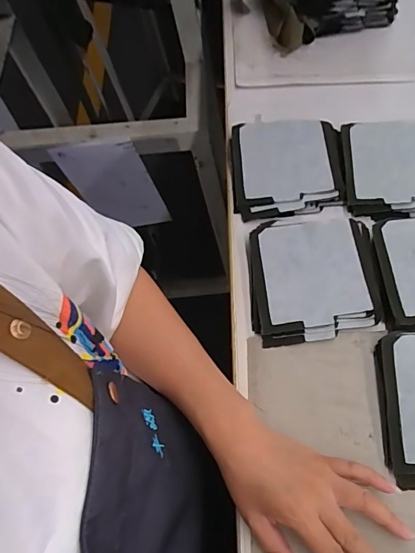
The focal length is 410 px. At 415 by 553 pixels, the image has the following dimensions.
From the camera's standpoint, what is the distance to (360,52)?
631 millimetres

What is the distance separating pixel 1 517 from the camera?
20.7 centimetres

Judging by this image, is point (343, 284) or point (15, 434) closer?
point (15, 434)

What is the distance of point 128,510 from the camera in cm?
25.6

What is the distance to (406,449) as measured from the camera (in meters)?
0.315

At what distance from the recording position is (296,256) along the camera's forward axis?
1.486ft

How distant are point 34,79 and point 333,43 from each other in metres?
0.713

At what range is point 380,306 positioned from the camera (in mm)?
404

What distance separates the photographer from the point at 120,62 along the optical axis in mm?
1746

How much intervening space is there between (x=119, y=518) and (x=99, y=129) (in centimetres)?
68.8

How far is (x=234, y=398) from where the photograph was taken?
13.85 inches

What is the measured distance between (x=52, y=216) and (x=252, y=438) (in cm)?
21.5

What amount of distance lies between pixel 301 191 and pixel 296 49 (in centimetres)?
26.9

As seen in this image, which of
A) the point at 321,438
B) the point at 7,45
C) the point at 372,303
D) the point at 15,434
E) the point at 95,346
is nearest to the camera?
the point at 15,434

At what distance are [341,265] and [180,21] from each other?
605 millimetres

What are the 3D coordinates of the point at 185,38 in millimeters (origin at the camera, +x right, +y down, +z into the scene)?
(-17, -406, 864)

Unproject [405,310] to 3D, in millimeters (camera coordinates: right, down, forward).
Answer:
(208, 38, 392)

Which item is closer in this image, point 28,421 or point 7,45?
point 28,421

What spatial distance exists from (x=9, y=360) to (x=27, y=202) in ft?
0.312

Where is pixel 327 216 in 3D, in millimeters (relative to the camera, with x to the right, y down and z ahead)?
(148, -63, 486)

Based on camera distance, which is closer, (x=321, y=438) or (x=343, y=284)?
(x=321, y=438)

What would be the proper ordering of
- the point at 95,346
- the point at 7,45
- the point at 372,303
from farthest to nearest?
the point at 7,45 → the point at 372,303 → the point at 95,346

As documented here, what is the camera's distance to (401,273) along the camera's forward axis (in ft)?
1.377
